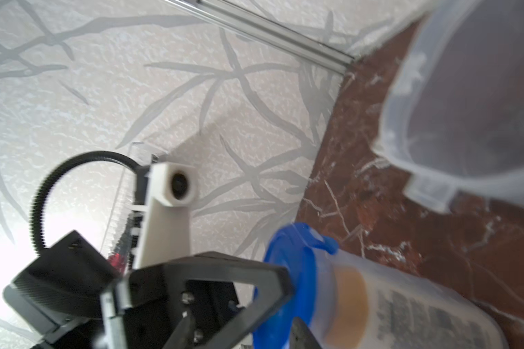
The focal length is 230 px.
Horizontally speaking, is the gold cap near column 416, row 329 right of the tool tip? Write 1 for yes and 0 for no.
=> 1
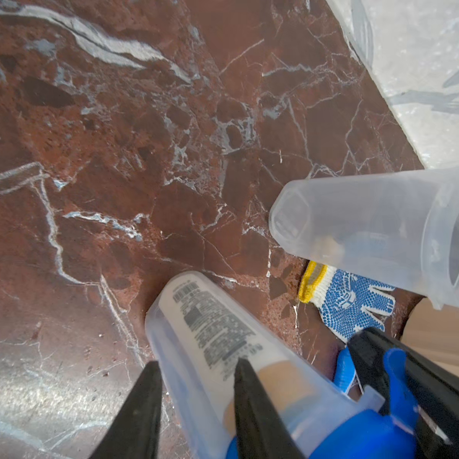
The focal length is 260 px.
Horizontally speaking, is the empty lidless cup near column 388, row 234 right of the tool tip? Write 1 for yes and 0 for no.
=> 1
